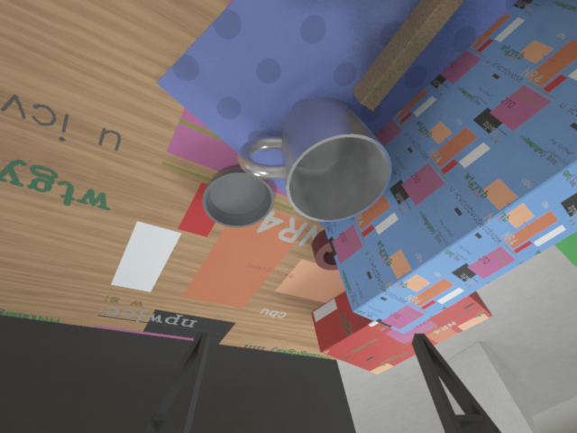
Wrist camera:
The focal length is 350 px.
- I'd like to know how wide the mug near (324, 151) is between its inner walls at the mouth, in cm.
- 7.0 cm
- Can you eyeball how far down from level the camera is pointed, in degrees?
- 47°
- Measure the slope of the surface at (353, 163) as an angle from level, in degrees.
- 84°
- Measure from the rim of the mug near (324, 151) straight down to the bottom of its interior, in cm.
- 6.1 cm
